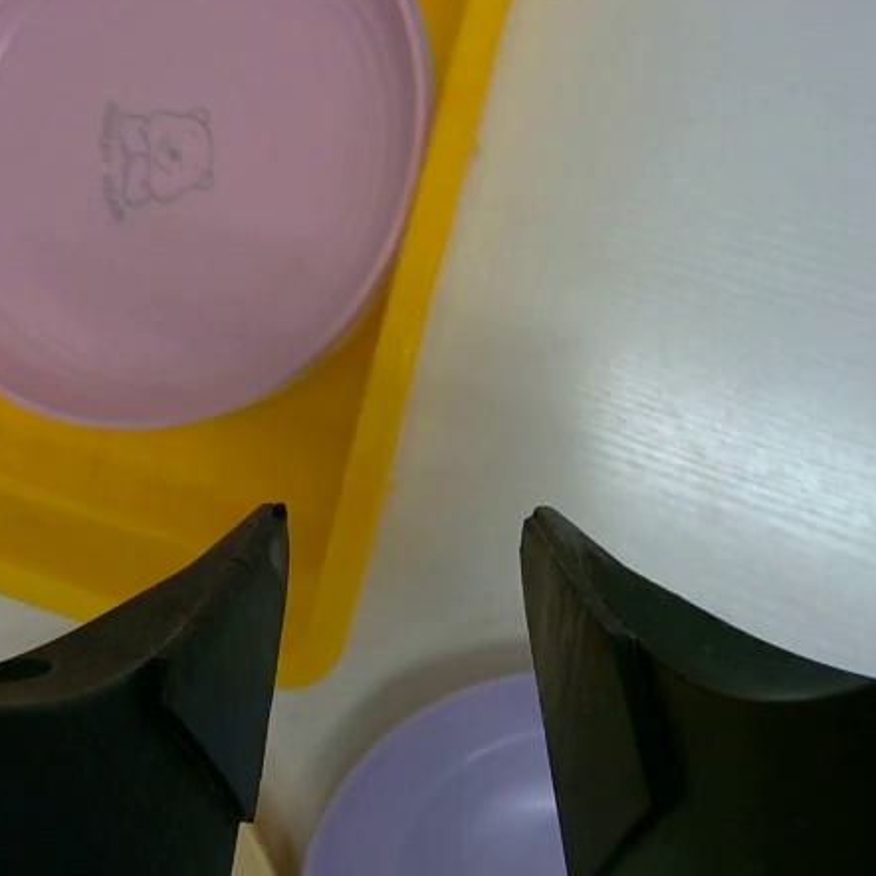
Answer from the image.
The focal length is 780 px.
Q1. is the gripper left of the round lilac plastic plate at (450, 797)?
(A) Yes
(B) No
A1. A

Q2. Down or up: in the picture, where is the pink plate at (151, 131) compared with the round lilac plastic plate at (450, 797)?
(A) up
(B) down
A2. A

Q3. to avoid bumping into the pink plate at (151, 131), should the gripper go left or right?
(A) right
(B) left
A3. A

